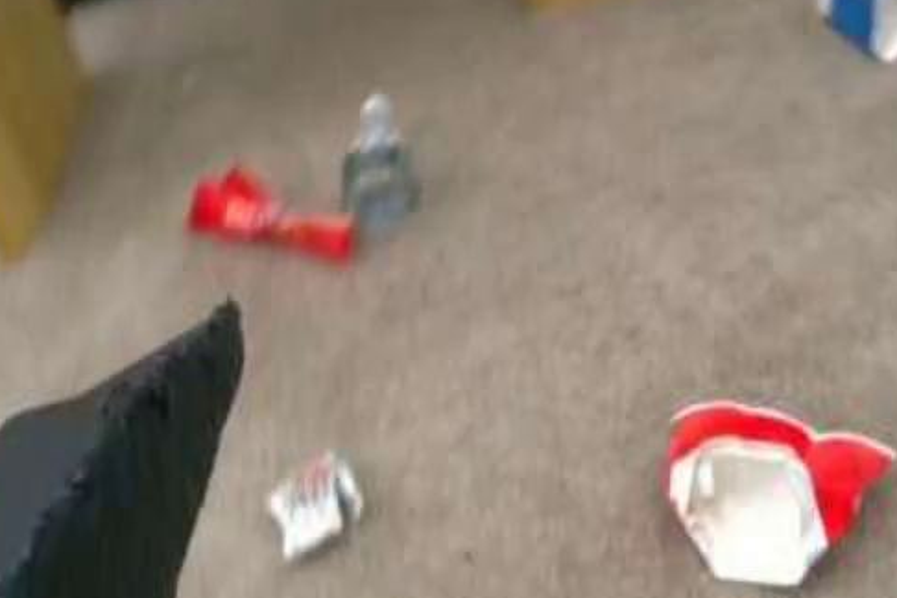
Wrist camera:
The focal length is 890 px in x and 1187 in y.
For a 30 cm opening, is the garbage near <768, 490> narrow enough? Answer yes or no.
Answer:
yes
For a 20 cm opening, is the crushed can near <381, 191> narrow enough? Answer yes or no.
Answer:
yes
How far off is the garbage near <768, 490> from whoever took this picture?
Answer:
55.9 cm
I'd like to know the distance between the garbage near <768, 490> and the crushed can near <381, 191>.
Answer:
48.6 cm
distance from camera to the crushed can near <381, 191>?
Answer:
89.0 cm
